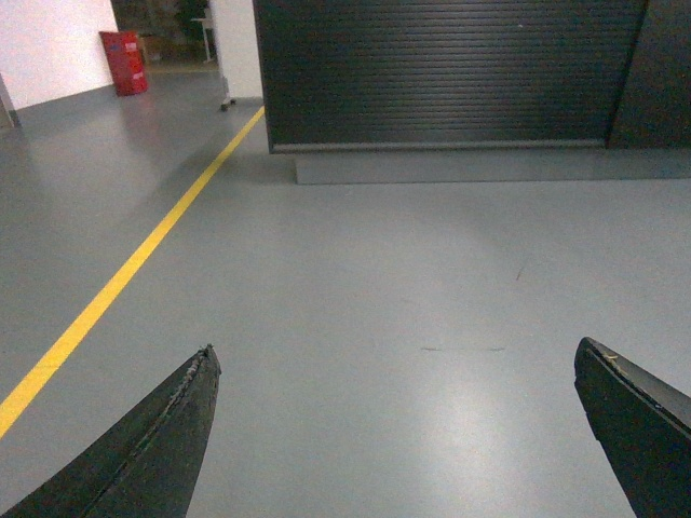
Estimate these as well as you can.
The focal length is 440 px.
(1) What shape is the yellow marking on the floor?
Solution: A long straight stripe
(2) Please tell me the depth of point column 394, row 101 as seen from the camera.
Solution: That's 1.52 metres.
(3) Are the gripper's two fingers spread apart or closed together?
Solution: Spread apart
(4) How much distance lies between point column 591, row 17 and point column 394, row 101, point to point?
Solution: My estimate is 0.67 metres.
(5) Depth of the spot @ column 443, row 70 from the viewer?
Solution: Close to 1.47 metres.
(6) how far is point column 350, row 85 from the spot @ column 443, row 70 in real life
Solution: Looks like 0.32 metres.
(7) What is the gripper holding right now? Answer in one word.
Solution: Nothing
